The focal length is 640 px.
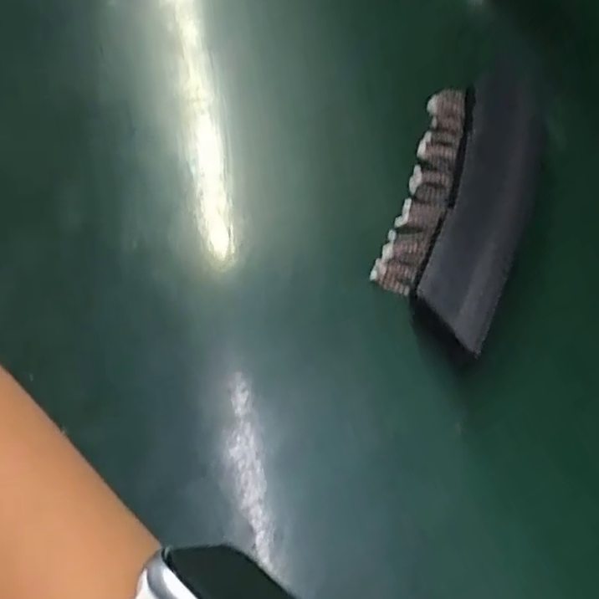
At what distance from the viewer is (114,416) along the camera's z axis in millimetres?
285

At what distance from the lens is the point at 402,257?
11.40 inches

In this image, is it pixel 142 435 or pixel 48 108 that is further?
pixel 48 108

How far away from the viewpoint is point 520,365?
32.4 centimetres

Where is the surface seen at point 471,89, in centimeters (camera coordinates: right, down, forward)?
(8.8, -10.7, 32.5)

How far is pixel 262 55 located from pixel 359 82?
0.139m

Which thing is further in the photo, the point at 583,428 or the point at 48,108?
the point at 48,108

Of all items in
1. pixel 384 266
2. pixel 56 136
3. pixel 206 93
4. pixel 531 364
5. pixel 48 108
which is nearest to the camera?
pixel 384 266

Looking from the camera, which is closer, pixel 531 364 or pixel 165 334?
pixel 165 334

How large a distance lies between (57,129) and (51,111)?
0.097ft

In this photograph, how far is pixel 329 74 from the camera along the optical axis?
0.662m

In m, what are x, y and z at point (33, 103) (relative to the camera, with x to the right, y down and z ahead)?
(-0.156, -0.115, 0.375)

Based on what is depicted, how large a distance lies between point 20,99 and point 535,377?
0.324 meters

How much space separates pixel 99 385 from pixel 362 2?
41.2 centimetres

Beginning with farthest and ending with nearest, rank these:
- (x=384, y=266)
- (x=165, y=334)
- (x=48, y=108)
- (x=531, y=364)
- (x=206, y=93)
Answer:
(x=206, y=93) → (x=48, y=108) → (x=531, y=364) → (x=384, y=266) → (x=165, y=334)

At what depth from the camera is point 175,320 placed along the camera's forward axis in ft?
0.851

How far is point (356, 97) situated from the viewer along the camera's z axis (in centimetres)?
70.7

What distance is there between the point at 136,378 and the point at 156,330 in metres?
0.028

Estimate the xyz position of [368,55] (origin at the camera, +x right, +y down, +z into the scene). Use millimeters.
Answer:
(69, -246, 643)

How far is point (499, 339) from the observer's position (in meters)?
0.317

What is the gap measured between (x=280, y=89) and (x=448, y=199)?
0.407 m

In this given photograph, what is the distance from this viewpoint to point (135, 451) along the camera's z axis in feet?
0.970

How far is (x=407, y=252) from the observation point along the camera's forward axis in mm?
289
